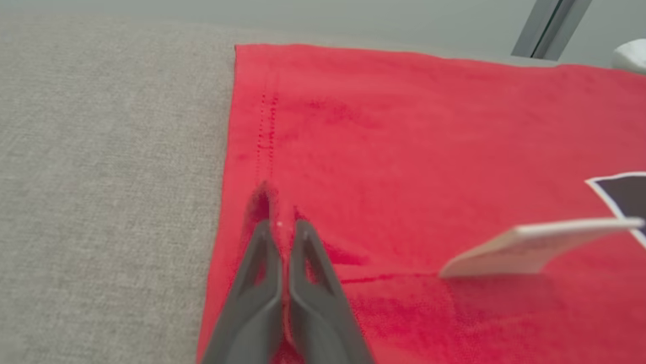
additional distance the surface at x=588, y=154 beyond the surface at x=478, y=301 (cm): 6.0
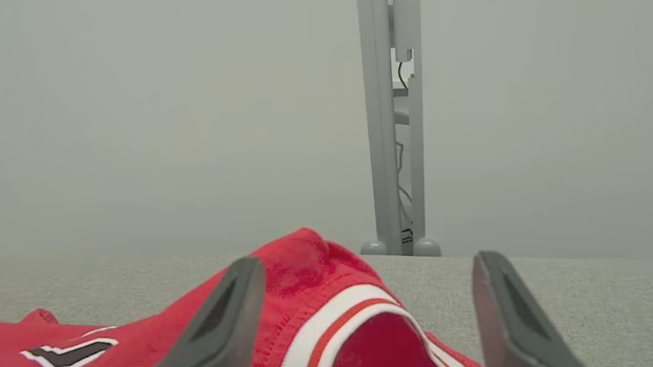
additional distance the surface at x=69, y=239 beyond the surface at x=393, y=44 (cm): 17.9
